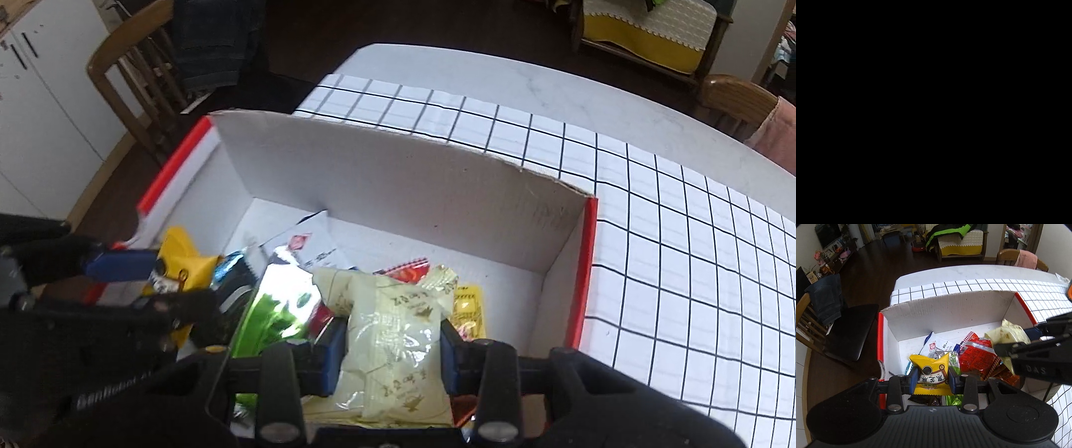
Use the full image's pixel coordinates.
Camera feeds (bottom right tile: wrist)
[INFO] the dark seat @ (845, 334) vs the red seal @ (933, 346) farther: The dark seat
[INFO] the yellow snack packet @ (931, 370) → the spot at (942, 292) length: 0.29 m
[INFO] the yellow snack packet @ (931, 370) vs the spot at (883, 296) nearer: The yellow snack packet @ (931, 370)
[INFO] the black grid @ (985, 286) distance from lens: 0.39 m
